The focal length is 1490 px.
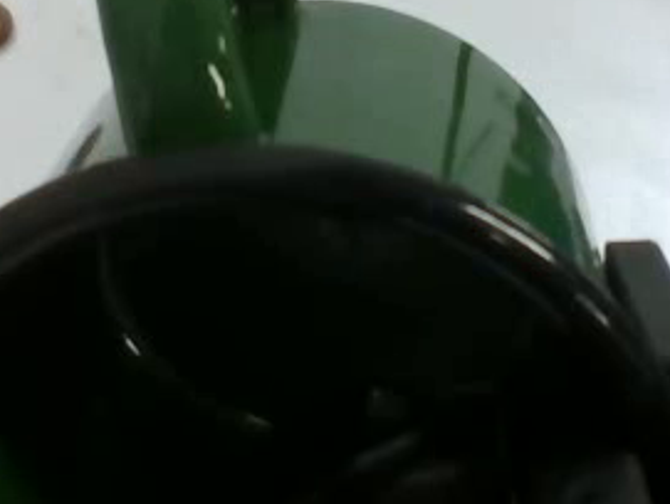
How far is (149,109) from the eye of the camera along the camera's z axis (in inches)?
5.76

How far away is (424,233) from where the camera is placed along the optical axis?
0.14 metres

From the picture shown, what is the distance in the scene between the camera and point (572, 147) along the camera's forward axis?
0.60m

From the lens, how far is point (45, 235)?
0.14 m

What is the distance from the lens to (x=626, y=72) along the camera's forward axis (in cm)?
65.0

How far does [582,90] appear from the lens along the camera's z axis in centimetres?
62.8

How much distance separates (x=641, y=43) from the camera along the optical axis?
671 mm
